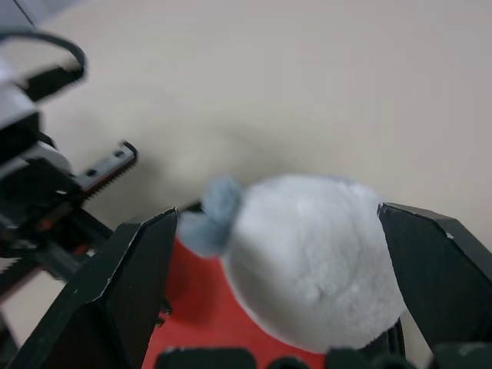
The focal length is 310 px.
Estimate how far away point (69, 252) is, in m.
0.151
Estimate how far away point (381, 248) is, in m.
0.106
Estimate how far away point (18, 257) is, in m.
0.153
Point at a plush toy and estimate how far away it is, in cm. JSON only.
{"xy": [297, 241], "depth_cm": 10.3}
